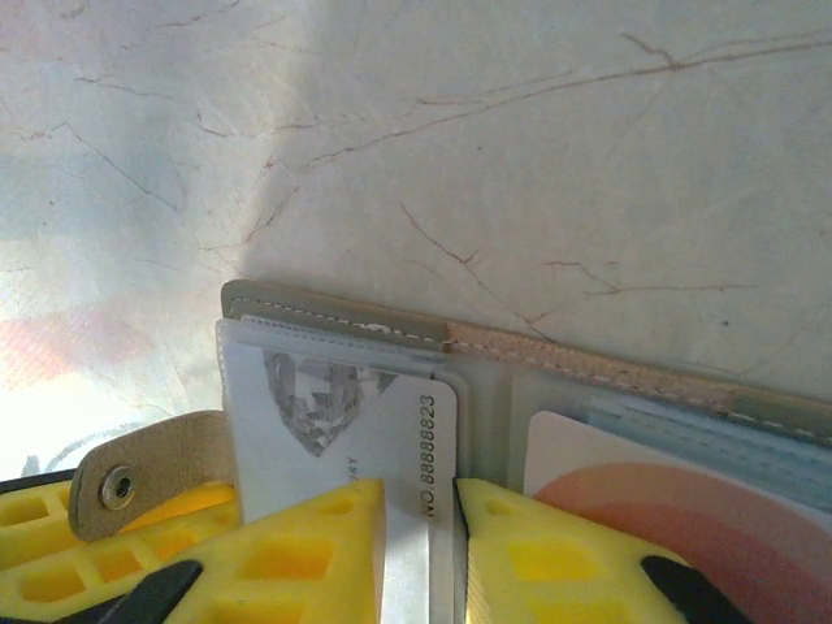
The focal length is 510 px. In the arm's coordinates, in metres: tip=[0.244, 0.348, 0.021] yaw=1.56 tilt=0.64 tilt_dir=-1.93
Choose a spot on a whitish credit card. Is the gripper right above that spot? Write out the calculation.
Whitish credit card: pixel (319, 425)
Where the gripper would land: (439, 487)
Offset right in the picture: about -0.029 m
Offset up in the picture: about 0.007 m
Picture right, in the arm's axes = (cos(yaw), sin(yaw)) = (cos(1.56), sin(1.56)) = (0.011, 1.000)
Picture up, in the arm's axes = (-sin(yaw), cos(yaw)) = (-1.000, 0.011)
Move = offset right * picture right + offset up * picture up = -0.029 * (0.011, 1.000) + 0.007 * (-1.000, 0.011) = (-0.007, -0.029) m
Goal = tip + move = (0.244, 0.348) + (-0.007, -0.029) = (0.237, 0.319) m
Length of the move = sqrt((-0.007)^2 + (-0.029)^2) = 0.030 m
Lined up (within 0.02 m)? 0.030 >= 0.02, so no
